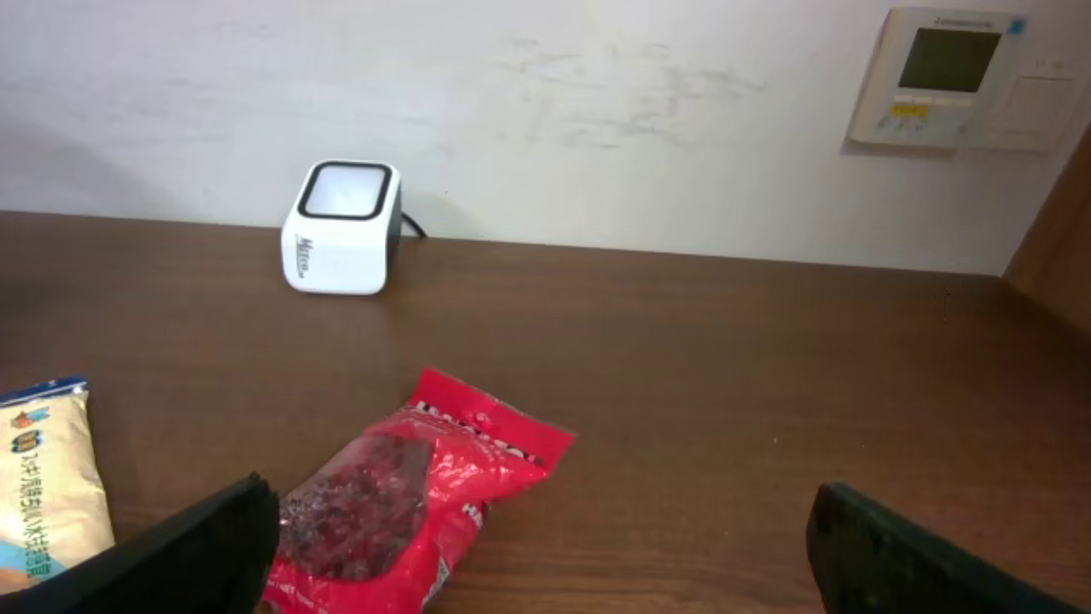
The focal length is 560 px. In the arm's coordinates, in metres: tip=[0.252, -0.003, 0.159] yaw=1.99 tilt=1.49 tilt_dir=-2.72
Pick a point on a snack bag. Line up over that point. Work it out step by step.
Snack bag: at (384, 514)
Spot straight below the gripper: below the picture
Offset right in the picture: about -0.064 m
Offset up in the picture: about 0.107 m
Picture right, in the arm's axes = (cos(yaw), sin(yaw)) = (cos(1.99), sin(1.99)) = (-0.407, 0.913)
Picture up, in the arm's axes = (-sin(yaw), cos(yaw)) = (-0.913, -0.407)
Move = offset right * picture right + offset up * picture up = -0.064 * (-0.407, 0.913) + 0.107 * (-0.913, -0.407) = (-0.072, -0.102) m
Goal = tip + move = (0.252, -0.003) + (-0.072, -0.102) = (0.180, -0.105) m
Length of the move = sqrt((-0.072)^2 + (-0.102)^2) = 0.125 m
Already lined up (within 0.02 m)? 0.125 >= 0.02, so no
